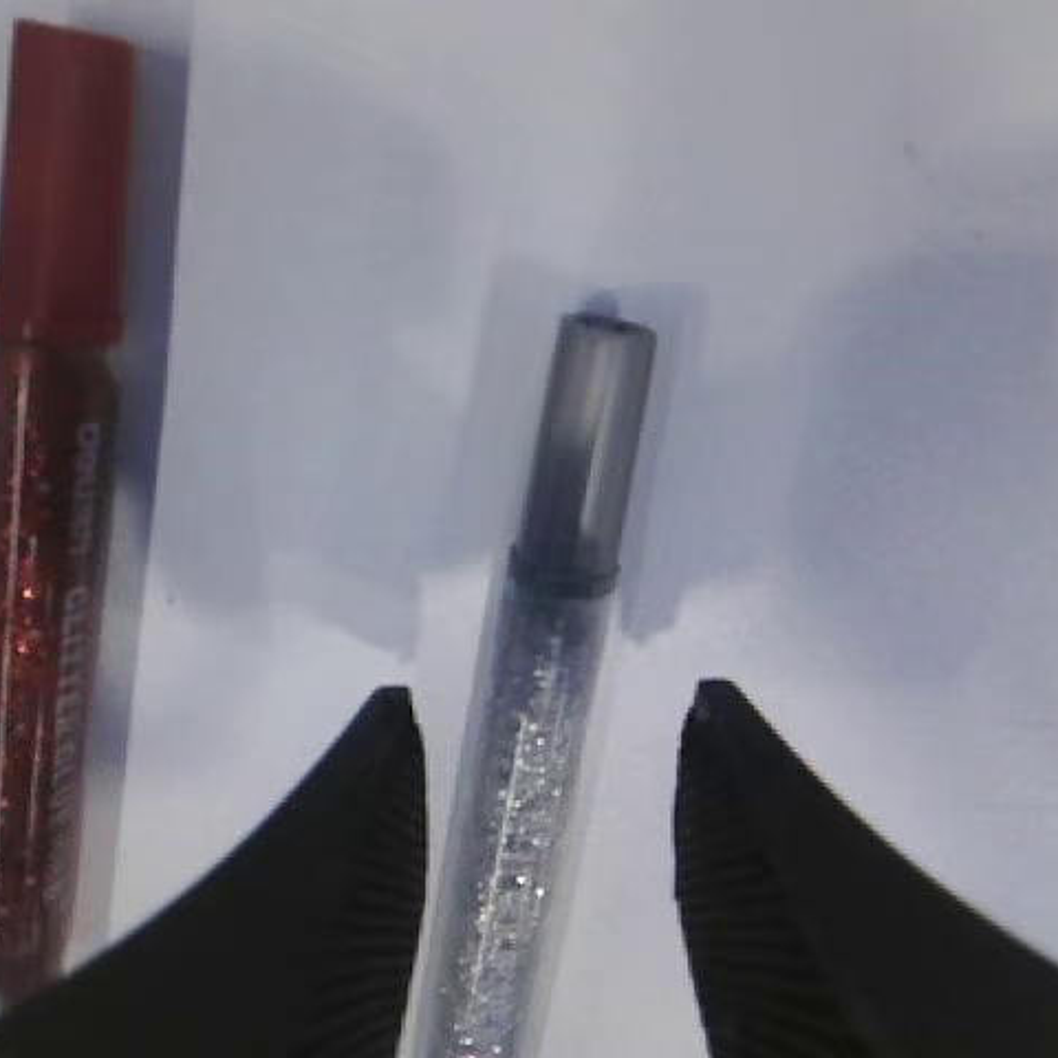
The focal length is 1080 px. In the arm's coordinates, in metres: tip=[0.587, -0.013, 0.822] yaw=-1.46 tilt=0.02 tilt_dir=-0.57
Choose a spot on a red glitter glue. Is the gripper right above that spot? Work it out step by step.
Red glitter glue: at (42, 554)
Where the gripper would land: (541, 643)
Offset right in the image ≈ -0.058 m
Offset up in the image ≈ 0.013 m
Image right, in the arm's axes = (cos(yaw), sin(yaw)) = (cos(-1.46), sin(-1.46)) = (0.111, -0.994)
Image up, in the arm's axes = (-sin(yaw), cos(yaw)) = (0.994, 0.111)
Move = offset right × image right + offset up × image up = -0.058 × (0.111, -0.994) + 0.013 × (0.994, 0.111) = (0.006, 0.059) m
New position = tip + move = (0.587, -0.013) + (0.006, 0.059) = (0.593, 0.046) m
Distance to move = √(0.006² + 0.059²) = 0.059 m
Lined up (within 0.02 m)? 0.059 ≥ 0.02, so no
